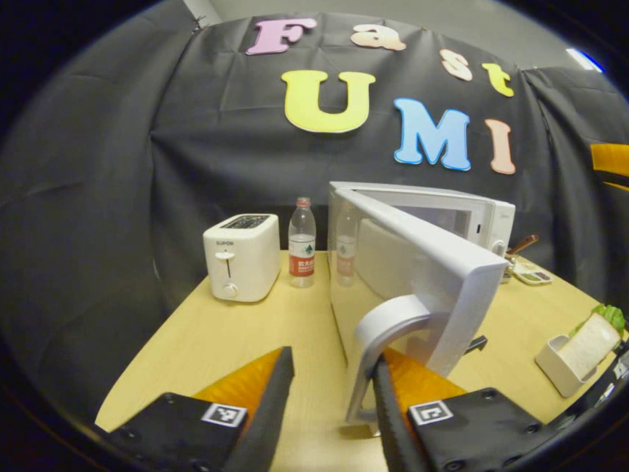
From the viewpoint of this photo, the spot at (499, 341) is 0.310 meters away.
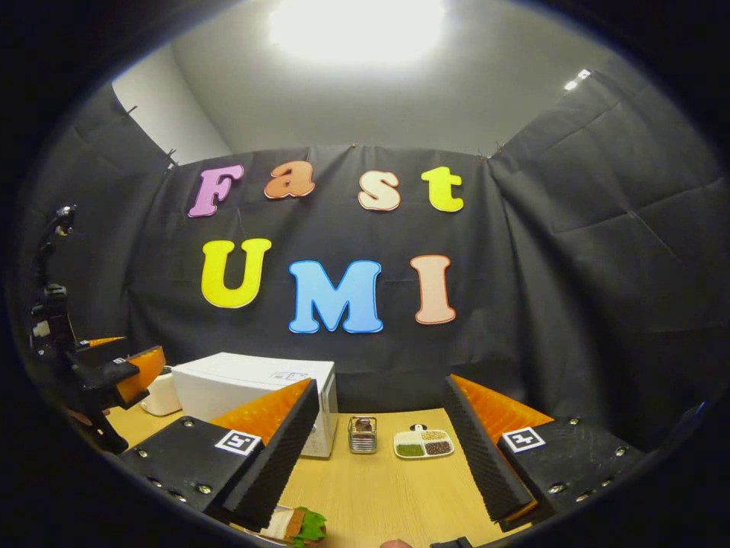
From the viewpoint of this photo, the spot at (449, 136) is 2.170 meters away.
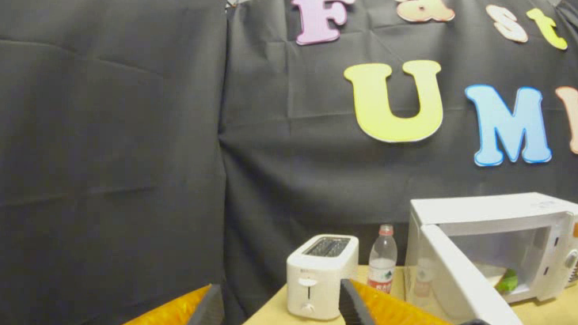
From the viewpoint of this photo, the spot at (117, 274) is 0.492 meters away.
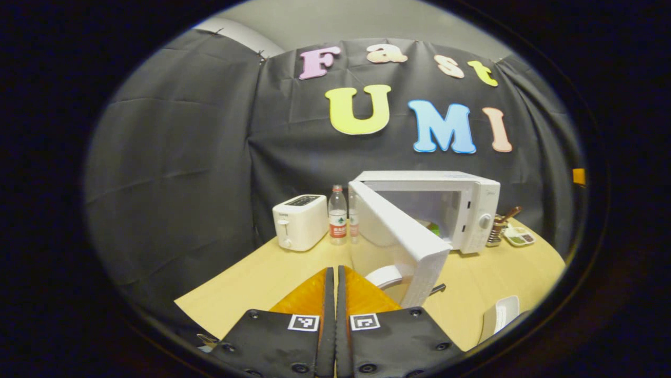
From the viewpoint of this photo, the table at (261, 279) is 0.393 meters away.
